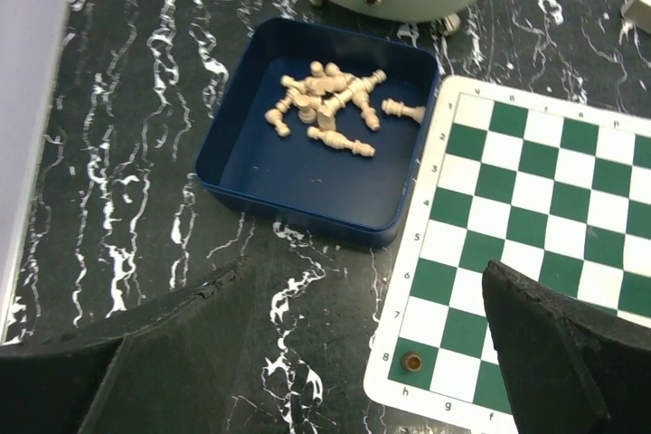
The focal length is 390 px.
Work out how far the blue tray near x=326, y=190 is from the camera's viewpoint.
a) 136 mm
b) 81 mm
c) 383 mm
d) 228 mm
c
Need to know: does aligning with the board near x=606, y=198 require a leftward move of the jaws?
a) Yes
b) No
b
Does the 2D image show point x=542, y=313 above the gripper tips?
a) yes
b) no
b
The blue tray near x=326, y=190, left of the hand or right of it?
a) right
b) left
b
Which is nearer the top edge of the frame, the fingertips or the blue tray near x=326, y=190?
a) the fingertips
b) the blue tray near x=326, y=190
b
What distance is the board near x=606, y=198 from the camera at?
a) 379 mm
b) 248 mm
a
